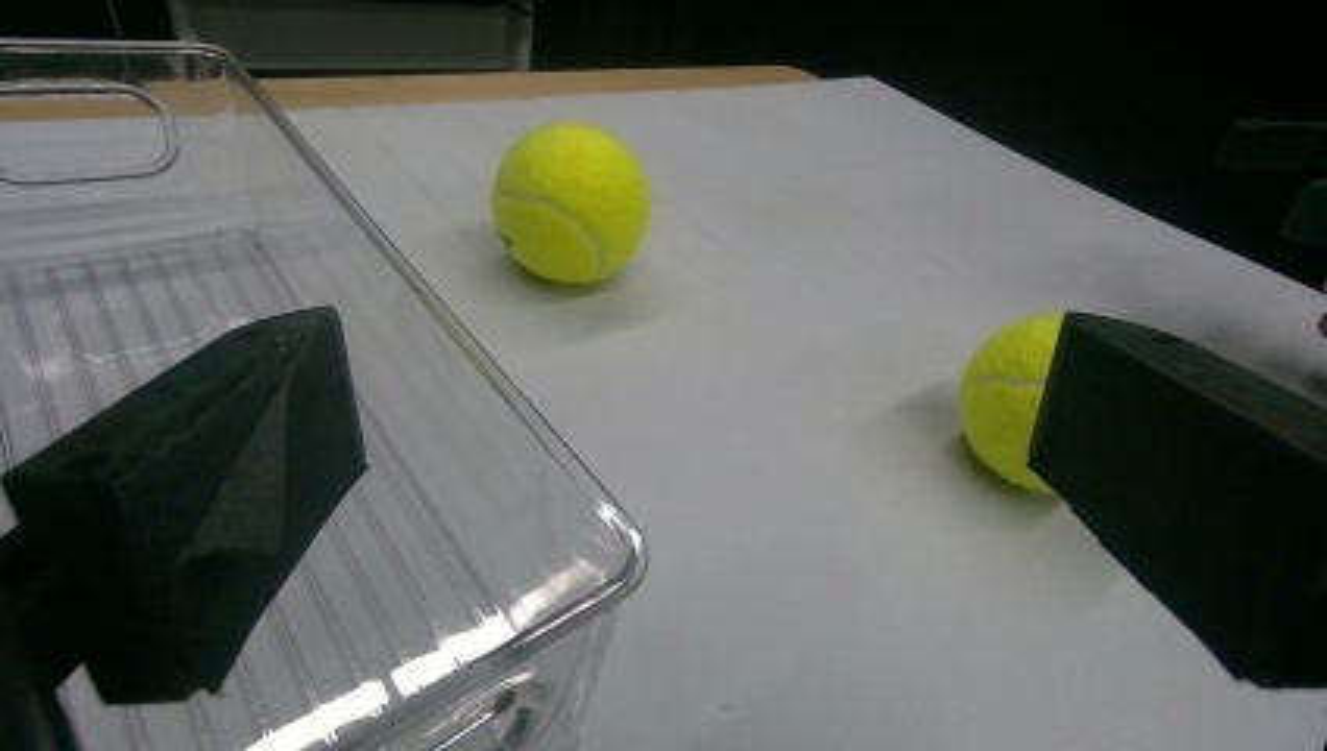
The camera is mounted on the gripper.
Q: Determine the physical width of the tennis ball at (568, 186).
(A) 6.4 cm
(B) 4.4 cm
A: (A)
Q: please estimate depth for the tennis ball at (568, 186)
(A) 26.4 cm
(B) 16.2 cm
A: (A)
